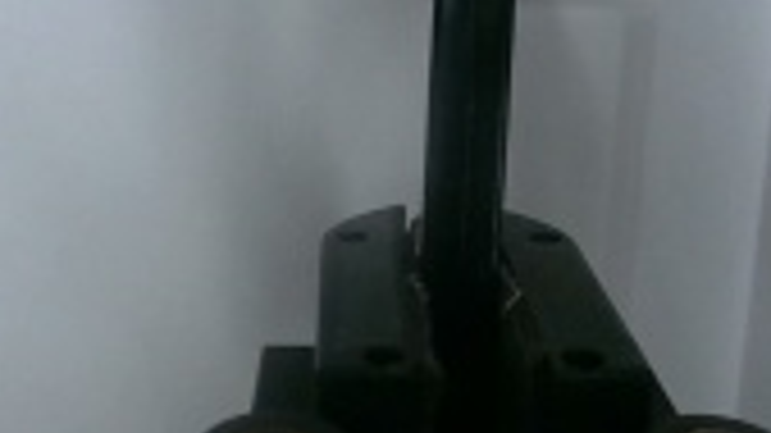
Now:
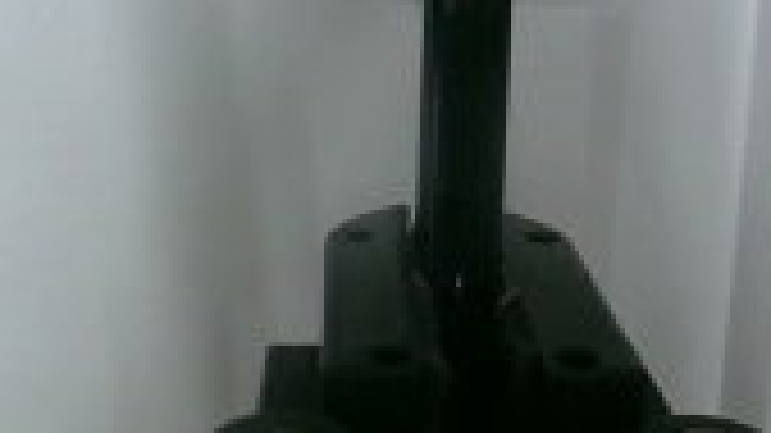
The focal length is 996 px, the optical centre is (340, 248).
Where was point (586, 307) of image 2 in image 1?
on the gripper
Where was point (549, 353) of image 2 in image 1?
on the gripper
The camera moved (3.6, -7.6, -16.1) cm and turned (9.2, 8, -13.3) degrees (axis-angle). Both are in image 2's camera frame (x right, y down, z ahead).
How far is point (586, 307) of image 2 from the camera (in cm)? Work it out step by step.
Match in image 1: it moves with the camera, so can't triangulate
Depth ≈ 9.0 cm
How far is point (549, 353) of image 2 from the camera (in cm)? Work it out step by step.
Match in image 1: it moves with the camera, so can't triangulate
Depth ≈ 8.2 cm
